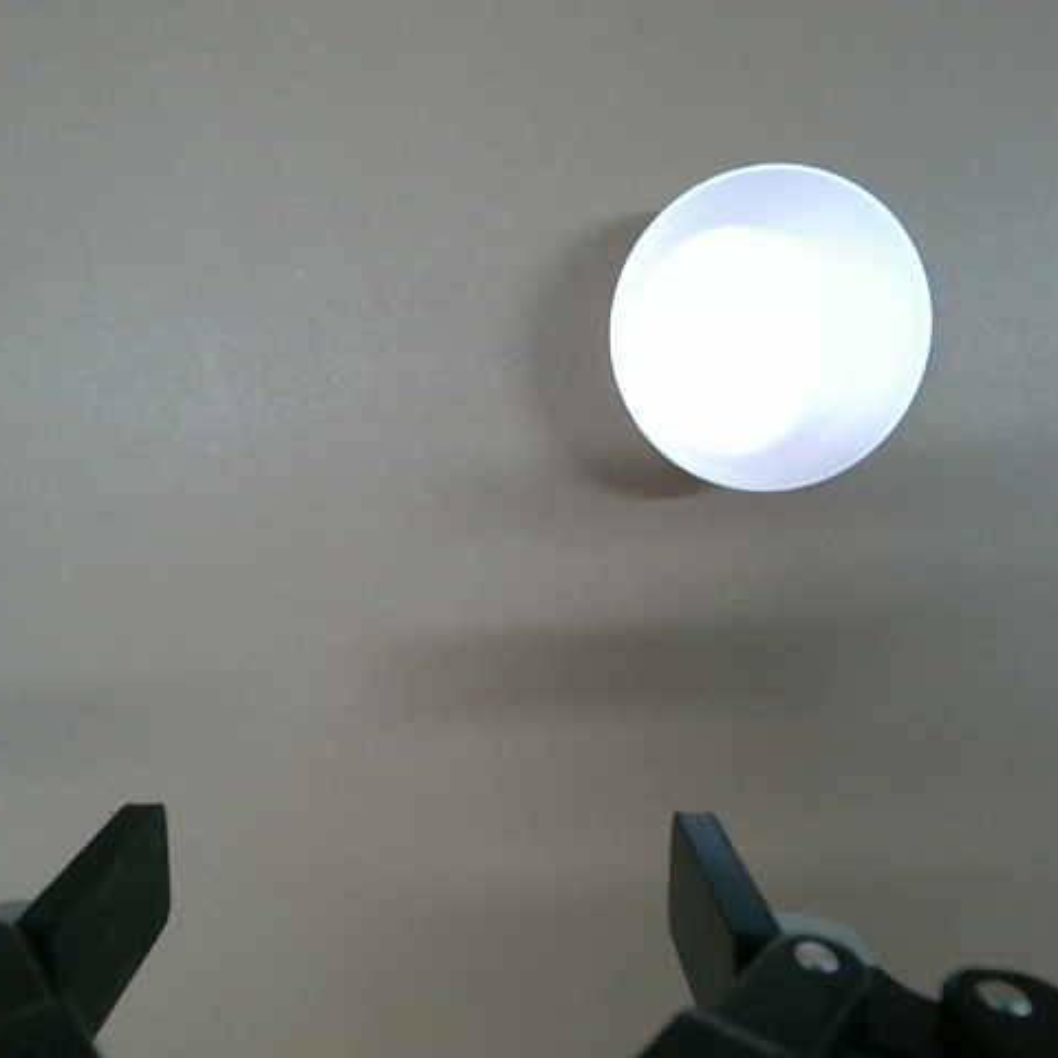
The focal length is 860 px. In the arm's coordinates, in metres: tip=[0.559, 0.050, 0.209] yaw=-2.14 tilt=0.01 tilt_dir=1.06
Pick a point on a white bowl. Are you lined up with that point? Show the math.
White bowl: pixel (772, 303)
Where the gripper would land: (458, 637)
Error right in the image: about 0.134 m
Error up in the image: about 0.141 m
Image right, in the arm's axes = (cos(yaw), sin(yaw)) = (cos(-2.14), sin(-2.14)) = (-0.539, -0.842)
Image up, in the arm's axes = (-sin(yaw), cos(yaw)) = (0.842, -0.539)
Move = error right * image right + error up * image up = 0.134 * (-0.539, -0.842) + 0.141 * (0.842, -0.539) = (0.046, -0.189) m
Goal = tip + move = (0.559, 0.050) + (0.046, -0.189) = (0.605, -0.139) m
Distance to move = sqrt(0.046^2 + (-0.189)^2) = 0.195 m
Lined up (within 0.02 m)? 0.195 >= 0.02, so no
